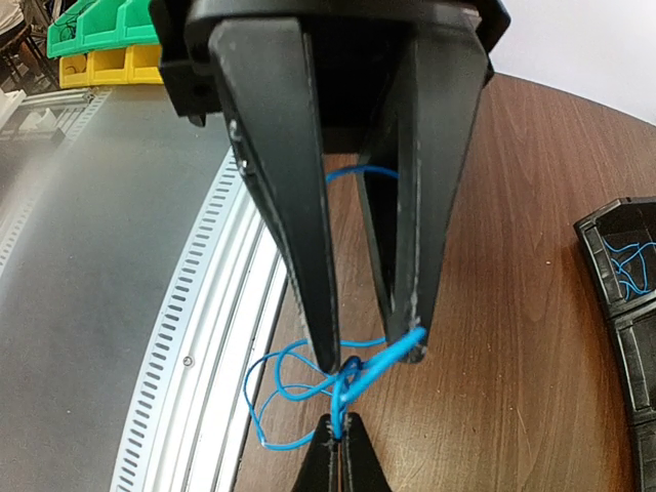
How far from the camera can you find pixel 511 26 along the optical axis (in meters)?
0.471

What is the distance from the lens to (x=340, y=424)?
0.266ft

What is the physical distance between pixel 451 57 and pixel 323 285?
5.8 cm

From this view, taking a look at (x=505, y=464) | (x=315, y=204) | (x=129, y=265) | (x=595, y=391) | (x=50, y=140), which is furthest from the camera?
(x=50, y=140)

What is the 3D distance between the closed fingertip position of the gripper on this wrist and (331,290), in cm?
5.0

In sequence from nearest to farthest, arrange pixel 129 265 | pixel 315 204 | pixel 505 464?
pixel 315 204 → pixel 505 464 → pixel 129 265

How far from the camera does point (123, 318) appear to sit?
33.7 cm

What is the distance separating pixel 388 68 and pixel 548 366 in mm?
345

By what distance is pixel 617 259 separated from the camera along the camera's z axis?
341 mm

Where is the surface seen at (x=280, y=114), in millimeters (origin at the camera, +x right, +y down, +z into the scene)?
(-10, -25, 64)

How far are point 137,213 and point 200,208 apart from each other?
0.301 ft

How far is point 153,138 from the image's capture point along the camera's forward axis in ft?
1.518

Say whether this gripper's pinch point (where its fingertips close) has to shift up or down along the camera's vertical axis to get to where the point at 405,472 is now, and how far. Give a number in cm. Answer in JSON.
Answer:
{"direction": "down", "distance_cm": 15.2}

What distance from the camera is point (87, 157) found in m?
0.461

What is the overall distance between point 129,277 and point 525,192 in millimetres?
498

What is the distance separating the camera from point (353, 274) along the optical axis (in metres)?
0.356

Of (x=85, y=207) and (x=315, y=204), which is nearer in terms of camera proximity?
(x=315, y=204)

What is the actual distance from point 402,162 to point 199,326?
12.46 inches

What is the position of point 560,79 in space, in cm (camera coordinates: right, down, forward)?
(44.2, -32.0, 52.6)

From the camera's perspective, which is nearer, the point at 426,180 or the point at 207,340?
the point at 426,180

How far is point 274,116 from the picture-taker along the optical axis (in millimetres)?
64

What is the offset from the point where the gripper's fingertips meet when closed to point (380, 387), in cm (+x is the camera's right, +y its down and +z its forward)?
(4.2, 7.9, 21.0)

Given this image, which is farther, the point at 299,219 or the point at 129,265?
the point at 129,265

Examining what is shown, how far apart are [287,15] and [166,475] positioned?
372 mm

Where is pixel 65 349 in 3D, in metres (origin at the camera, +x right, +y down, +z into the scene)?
(-0.322, 0.126, 0.318)

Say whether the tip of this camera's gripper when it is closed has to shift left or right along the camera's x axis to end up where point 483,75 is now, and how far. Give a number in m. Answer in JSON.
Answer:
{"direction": "right", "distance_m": 0.033}

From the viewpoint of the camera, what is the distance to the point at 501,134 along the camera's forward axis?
0.443m
